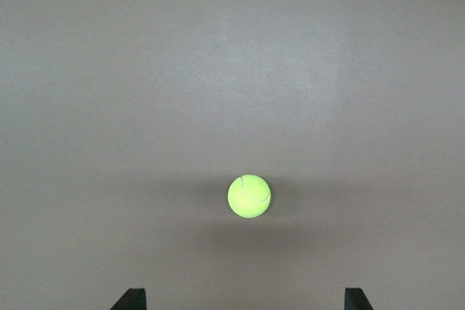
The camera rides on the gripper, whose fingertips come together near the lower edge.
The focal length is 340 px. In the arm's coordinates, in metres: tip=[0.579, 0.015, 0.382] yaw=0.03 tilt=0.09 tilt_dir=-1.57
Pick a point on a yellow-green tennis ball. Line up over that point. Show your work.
Yellow-green tennis ball: at (249, 190)
Spot straight below the gripper: (261, 165)
Gap right in the picture ~ -0.017 m
Gap up in the picture ~ -0.022 m
Picture right, in the arm's axes = (cos(yaw), sin(yaw)) = (cos(0.03), sin(0.03)) = (1.000, 0.030)
Picture up, in the arm's axes = (-sin(yaw), cos(yaw)) = (-0.030, 1.000)
Move = gap right * picture right + gap up * picture up = -0.017 * (1.000, 0.030) + (-0.022) * (-0.030, 1.000) = (-0.016, -0.023) m
Target = tip + move = (0.579, 0.015) + (-0.016, -0.023) = (0.563, -0.008) m
Distance to move = sqrt((-0.016)**2 + (-0.023)**2) = 0.028 m
Already lined up (within 0.02 m)? 0.028 >= 0.02, so no
